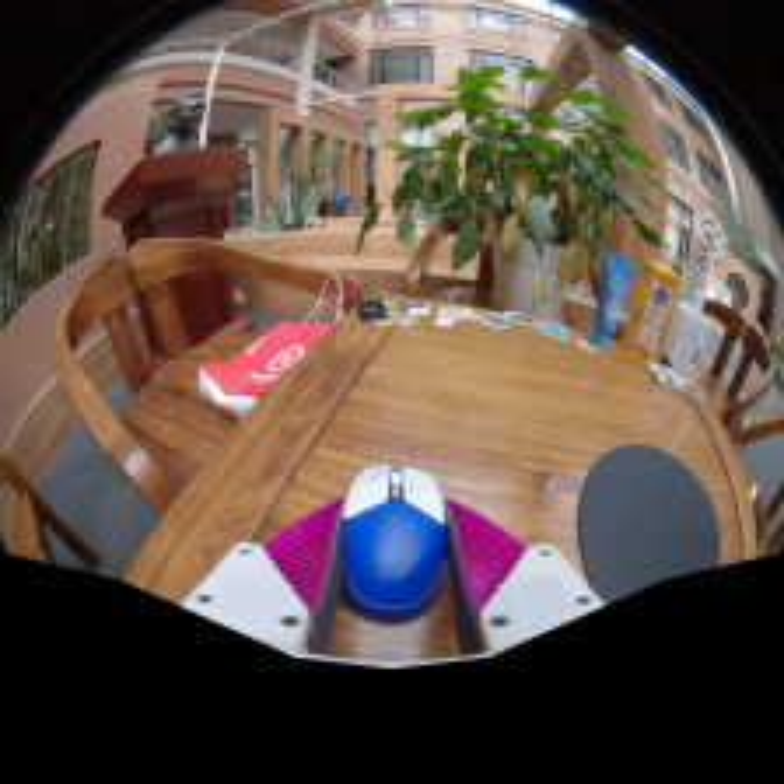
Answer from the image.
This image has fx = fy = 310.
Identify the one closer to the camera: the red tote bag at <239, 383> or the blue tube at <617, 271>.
The blue tube.
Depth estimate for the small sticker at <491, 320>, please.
About 46.8 cm.
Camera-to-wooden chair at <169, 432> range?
About 47.7 cm.
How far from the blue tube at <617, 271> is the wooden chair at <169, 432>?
About 84.4 cm.
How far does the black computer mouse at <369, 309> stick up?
About 1.7 cm.
